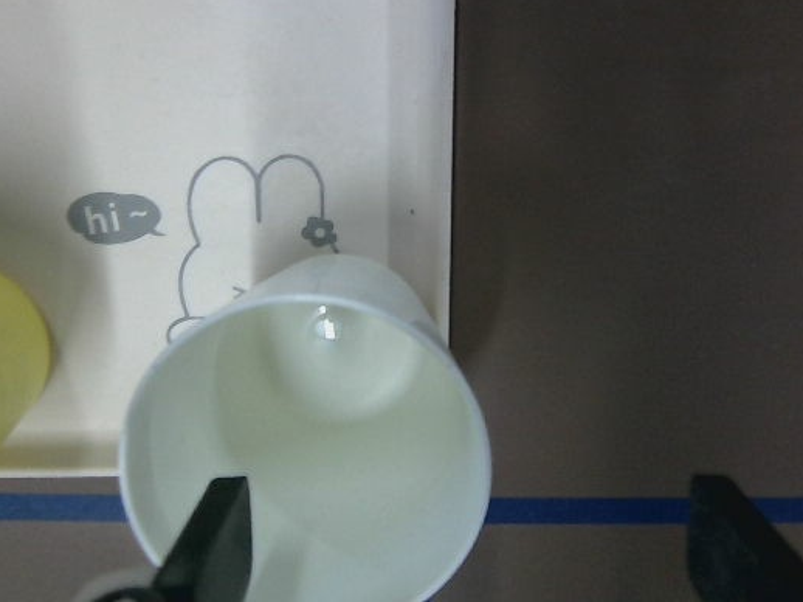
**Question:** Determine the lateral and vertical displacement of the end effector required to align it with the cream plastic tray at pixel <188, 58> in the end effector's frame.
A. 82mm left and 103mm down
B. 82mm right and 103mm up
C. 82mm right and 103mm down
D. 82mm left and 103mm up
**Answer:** D

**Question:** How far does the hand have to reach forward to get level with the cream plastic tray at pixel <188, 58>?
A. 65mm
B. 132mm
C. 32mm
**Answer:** A

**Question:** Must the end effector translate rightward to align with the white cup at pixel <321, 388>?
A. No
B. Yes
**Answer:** A

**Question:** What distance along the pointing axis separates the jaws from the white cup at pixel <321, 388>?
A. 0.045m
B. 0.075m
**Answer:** B

